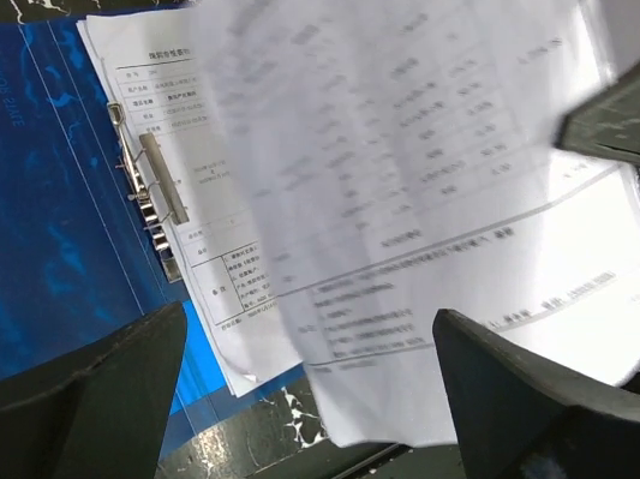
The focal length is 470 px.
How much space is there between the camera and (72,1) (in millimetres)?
346

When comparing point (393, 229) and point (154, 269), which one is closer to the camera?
point (393, 229)

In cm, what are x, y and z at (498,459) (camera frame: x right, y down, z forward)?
(3.9, 4.8, 10.0)

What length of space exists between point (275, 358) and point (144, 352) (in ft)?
0.867

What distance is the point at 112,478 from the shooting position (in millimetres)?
94

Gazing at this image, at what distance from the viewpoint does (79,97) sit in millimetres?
337

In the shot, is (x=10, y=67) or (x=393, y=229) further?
(x=10, y=67)

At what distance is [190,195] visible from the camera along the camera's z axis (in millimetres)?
359

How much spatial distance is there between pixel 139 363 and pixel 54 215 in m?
0.254

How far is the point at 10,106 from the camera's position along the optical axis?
1.036 ft

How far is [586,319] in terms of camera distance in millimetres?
206

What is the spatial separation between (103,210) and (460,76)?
0.261 meters

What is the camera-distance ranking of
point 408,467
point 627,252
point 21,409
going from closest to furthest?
1. point 21,409
2. point 627,252
3. point 408,467

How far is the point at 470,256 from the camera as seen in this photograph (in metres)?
0.199

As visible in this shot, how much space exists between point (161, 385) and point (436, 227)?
12.6 cm

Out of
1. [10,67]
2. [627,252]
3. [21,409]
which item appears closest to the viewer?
[21,409]

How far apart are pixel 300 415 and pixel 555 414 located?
1.066ft

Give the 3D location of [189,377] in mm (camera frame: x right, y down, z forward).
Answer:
(-96, 101, 338)

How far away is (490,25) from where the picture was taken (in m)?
0.176

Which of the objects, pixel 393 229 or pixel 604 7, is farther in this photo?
pixel 604 7

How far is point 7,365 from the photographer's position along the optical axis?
0.954 feet

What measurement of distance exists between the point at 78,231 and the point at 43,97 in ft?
0.315

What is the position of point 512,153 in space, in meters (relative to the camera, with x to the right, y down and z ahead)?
(0.076, -0.034, 0.186)
